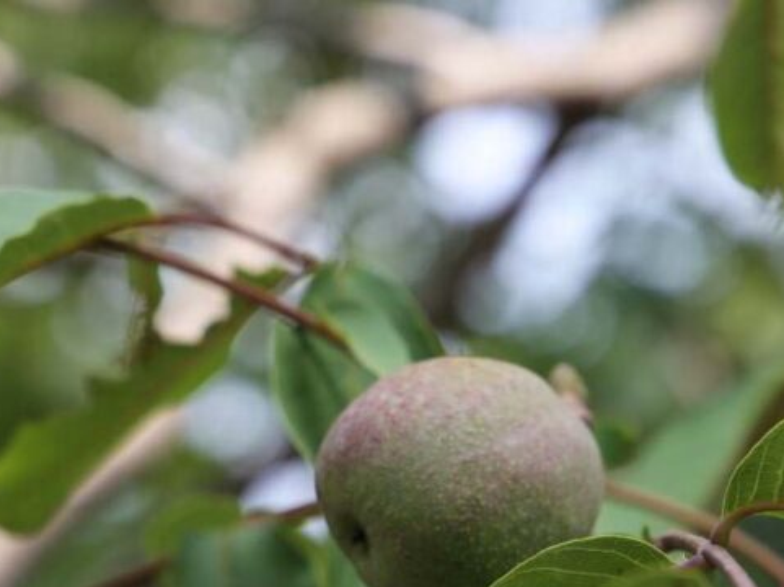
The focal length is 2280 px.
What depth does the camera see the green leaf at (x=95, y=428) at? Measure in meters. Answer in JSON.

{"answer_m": 0.432}

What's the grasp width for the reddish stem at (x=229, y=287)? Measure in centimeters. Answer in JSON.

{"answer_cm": 0.2}

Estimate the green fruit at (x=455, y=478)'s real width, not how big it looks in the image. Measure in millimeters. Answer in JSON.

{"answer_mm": 41}

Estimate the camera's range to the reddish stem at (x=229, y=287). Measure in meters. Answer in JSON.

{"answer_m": 0.391}

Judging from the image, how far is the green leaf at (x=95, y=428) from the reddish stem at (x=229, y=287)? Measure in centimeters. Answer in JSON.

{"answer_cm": 5.6}

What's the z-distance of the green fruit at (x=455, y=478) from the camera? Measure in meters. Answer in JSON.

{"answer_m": 0.330}

